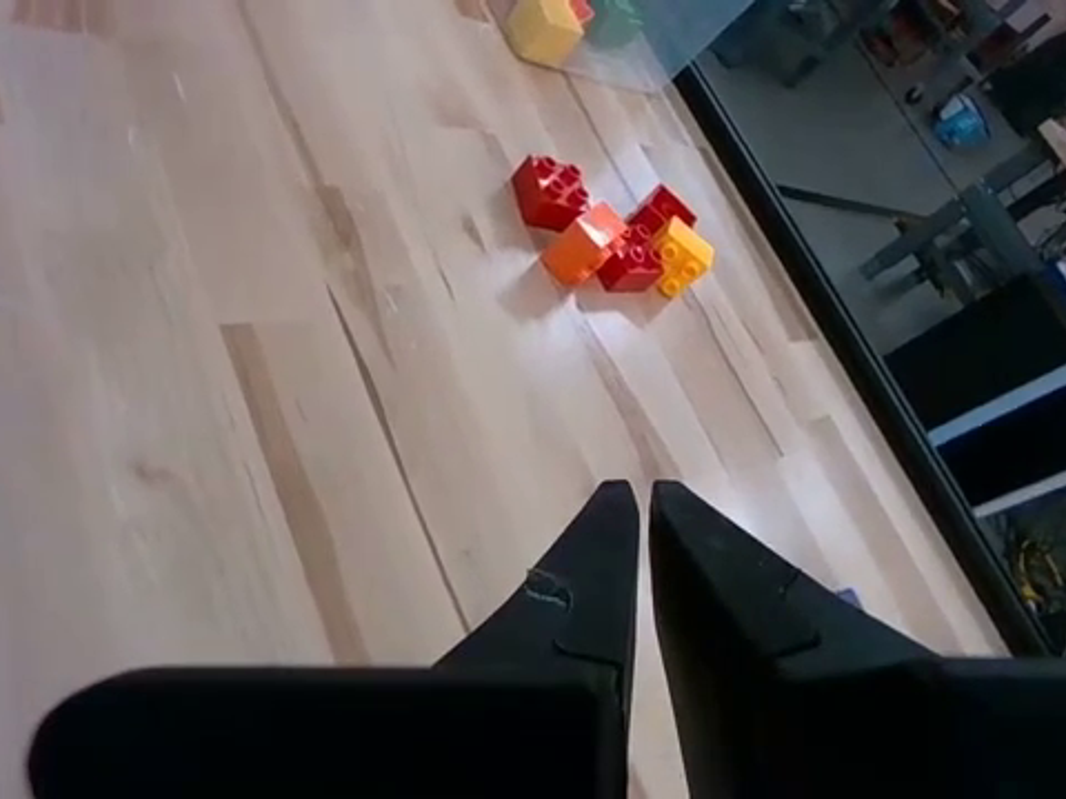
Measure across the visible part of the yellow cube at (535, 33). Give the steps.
Real size: about 4.7 cm
Edges: (507, 33), (582, 33)
Size in the image = 582 - 507 = 75 px
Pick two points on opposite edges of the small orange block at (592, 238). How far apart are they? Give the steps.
Real size: about 4.3 cm
Edges: (555, 275), (617, 214)
Size in the image = sqrt((617 - 555)^2 + (275 - 214)^2) = 87 px
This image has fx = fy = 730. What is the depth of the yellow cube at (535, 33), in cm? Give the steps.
Depth = focal length * real size / size in the image = 730 * 4.7 / 75 = 45.7 cm
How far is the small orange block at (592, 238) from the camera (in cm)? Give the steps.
Depth = focal length * real size / size in the image = 730 * 4.3 / 87 = 36.1 cm
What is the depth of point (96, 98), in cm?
25.7
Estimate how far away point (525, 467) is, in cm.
29.4
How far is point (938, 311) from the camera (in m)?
3.222
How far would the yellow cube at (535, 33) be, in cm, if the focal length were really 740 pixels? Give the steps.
Depth = focal length * real size / size in the image = 740 * 4.7 / 75 = 46.4 cm
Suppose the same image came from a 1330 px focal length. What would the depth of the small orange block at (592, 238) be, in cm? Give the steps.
Depth = focal length * real size / size in the image = 1330 * 4.3 / 87 = 65.7 cm
